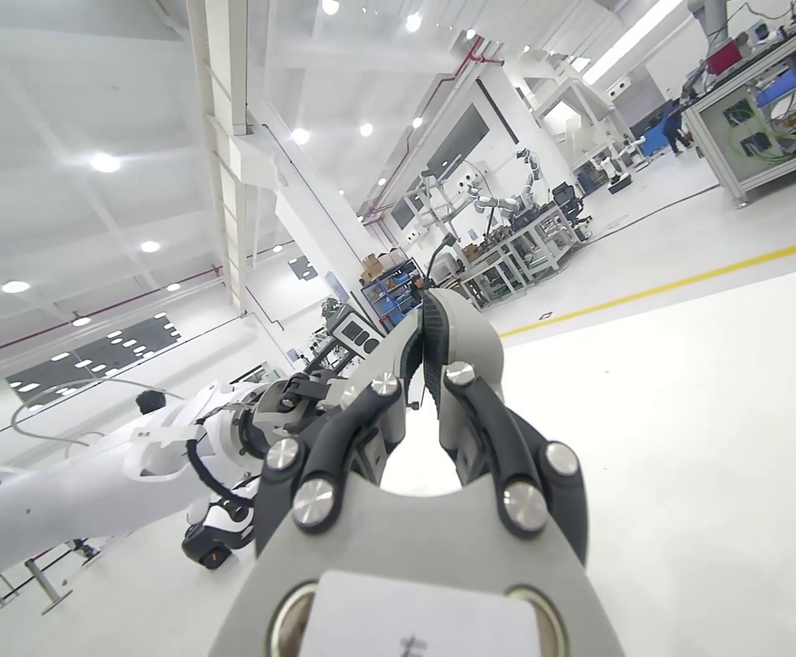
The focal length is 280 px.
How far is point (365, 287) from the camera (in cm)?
518.6
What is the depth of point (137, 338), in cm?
597.9
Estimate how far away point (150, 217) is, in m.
5.199
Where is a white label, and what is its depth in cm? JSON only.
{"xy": [360, 615], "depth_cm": 4.6}
